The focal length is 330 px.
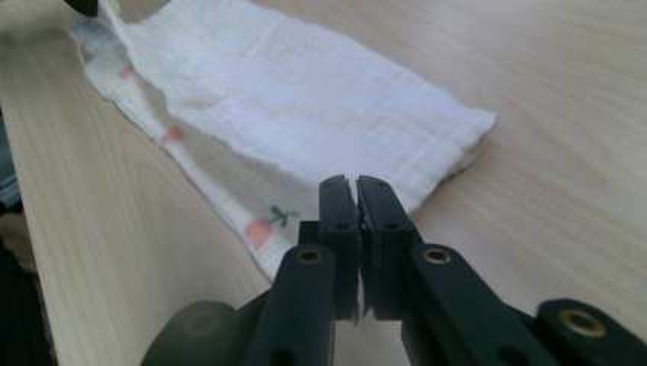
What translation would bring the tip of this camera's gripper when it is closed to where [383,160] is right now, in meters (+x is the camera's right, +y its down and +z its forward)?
(0.022, -0.020, 0.057)

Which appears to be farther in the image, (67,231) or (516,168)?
(67,231)

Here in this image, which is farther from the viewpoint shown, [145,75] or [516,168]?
[145,75]

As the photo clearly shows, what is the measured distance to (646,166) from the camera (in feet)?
0.500

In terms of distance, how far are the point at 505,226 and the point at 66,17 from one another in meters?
0.452

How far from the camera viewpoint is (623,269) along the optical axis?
13.1 cm

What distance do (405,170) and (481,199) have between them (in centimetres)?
3.8

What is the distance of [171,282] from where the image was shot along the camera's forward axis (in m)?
0.159

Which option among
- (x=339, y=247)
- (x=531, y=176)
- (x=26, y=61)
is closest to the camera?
(x=339, y=247)

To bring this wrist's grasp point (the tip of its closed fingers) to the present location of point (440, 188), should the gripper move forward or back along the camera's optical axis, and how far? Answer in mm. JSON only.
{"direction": "forward", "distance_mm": 51}

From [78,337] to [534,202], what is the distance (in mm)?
220

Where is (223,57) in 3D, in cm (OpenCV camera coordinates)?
(-7.3, -9.4, 24.4)

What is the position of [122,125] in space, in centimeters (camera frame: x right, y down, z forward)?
(-13.9, -4.1, 23.0)

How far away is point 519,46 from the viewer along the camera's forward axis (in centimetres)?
21.0

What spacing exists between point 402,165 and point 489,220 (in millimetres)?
47

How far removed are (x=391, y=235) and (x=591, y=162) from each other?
14.1cm

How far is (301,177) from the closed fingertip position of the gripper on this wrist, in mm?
60

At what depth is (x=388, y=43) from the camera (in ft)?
0.761

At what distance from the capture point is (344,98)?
197mm

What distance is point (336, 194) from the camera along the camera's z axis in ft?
0.310

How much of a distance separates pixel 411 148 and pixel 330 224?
10.2 centimetres

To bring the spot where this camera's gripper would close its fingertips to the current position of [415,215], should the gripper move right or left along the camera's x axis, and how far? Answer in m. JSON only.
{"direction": "right", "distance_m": 0.035}

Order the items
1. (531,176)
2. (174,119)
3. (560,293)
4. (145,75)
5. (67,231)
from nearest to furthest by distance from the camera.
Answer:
(560,293) → (531,176) → (67,231) → (174,119) → (145,75)

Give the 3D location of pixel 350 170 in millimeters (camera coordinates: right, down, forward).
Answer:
(14, -7, 170)

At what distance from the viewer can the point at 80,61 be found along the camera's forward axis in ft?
0.951

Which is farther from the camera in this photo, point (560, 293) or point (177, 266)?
point (177, 266)

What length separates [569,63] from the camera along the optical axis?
195 millimetres
